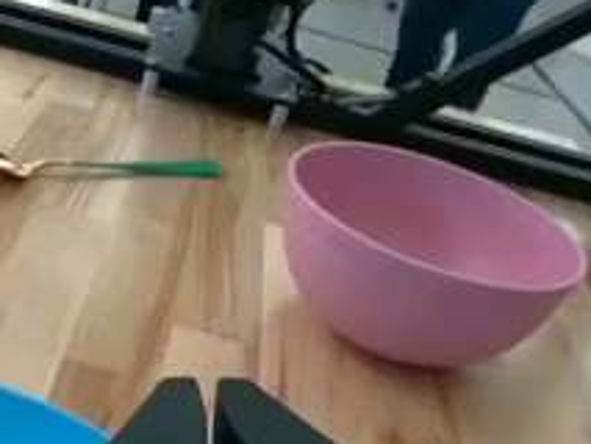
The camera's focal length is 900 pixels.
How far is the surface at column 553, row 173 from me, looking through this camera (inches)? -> 31.7 inches.
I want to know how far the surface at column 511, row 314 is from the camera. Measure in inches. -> 17.0 inches.
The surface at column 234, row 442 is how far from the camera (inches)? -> 3.4 inches.
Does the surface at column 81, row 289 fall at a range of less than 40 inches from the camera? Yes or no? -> Yes.
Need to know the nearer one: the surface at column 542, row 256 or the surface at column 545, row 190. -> The surface at column 542, row 256.
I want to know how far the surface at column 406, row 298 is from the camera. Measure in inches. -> 16.6 inches.
